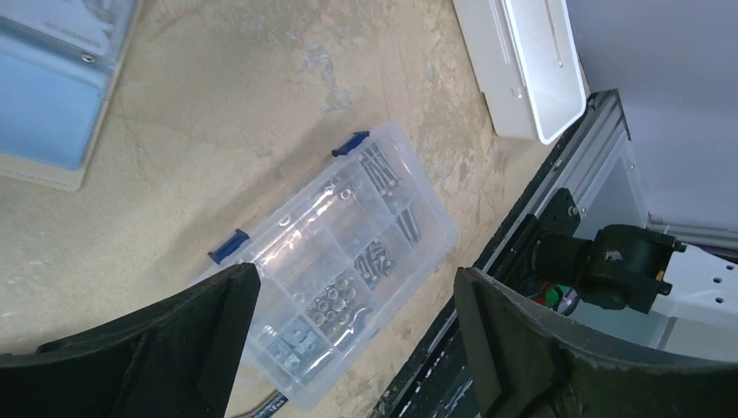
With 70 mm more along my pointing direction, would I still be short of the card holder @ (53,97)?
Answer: Yes.
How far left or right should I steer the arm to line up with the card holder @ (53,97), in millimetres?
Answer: I'd say 172 mm to the left.
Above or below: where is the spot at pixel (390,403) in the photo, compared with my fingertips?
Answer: The spot at pixel (390,403) appears below the fingertips in the photo.
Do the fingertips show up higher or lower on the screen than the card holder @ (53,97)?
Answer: In the photo, the fingertips appear lower than the card holder @ (53,97).
